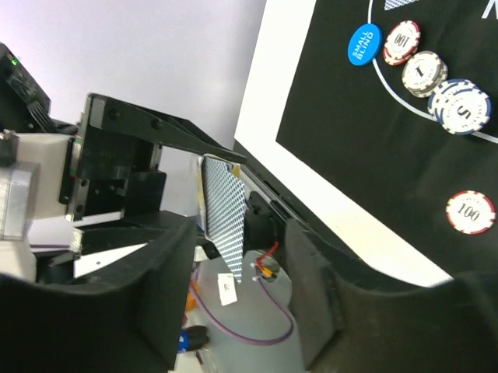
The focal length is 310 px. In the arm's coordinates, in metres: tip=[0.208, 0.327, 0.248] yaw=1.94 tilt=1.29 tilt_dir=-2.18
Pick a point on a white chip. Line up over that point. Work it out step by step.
White chip: at (471, 214)
Going straight down, the gripper lands at: (493, 216)
Gap right in the picture ≈ -0.017 m
Gap up in the picture ≈ 0.001 m
Picture right, in the arm's axes = (cos(yaw), sin(yaw)) = (cos(1.94), sin(1.94)) = (-0.361, 0.933)
Picture up, in the arm's axes = (-sin(yaw), cos(yaw)) = (-0.933, -0.361)
Move = gap right * picture right + gap up * picture up = -0.017 * (-0.361, 0.933) + 0.001 * (-0.933, -0.361) = (0.005, -0.016) m
Target = tip + move = (0.208, 0.327) + (0.005, -0.016) = (0.213, 0.311) m
Distance to move = sqrt(0.005^2 + (-0.016)^2) = 0.017 m
Lined up before the move (within 0.02 m)? 0.017 < 0.02, so yes
